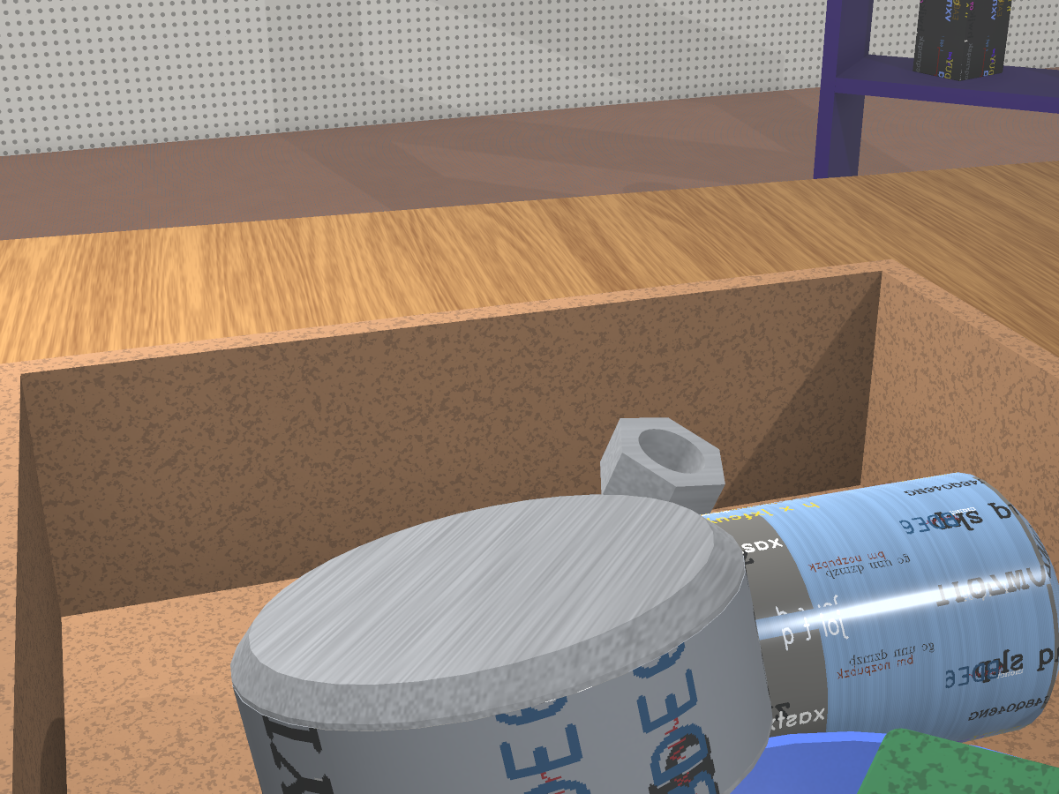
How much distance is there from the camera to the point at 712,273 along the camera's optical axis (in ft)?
2.136

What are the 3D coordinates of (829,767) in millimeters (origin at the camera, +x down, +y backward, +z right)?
(75, -288, 61)

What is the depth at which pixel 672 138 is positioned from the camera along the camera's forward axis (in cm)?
350.2

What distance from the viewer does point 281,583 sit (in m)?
0.402

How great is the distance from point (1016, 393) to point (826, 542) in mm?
95

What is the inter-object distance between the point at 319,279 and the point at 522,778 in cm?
47.3

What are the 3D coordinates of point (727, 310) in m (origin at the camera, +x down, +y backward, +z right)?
(-0.025, -0.413, 0.057)

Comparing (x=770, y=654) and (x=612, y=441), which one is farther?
(x=612, y=441)

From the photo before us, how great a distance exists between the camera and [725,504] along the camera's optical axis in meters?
0.440

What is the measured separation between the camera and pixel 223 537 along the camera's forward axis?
1.288 ft

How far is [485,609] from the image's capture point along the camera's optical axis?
0.219 m

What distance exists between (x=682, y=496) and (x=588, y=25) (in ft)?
11.612

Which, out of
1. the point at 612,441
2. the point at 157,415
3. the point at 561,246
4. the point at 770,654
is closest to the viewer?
the point at 770,654

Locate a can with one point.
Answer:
[514, 658]

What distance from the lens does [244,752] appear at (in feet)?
1.097

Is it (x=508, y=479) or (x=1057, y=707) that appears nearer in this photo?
(x=1057, y=707)

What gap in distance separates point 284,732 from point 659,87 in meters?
3.775

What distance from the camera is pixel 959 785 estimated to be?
9.13 inches
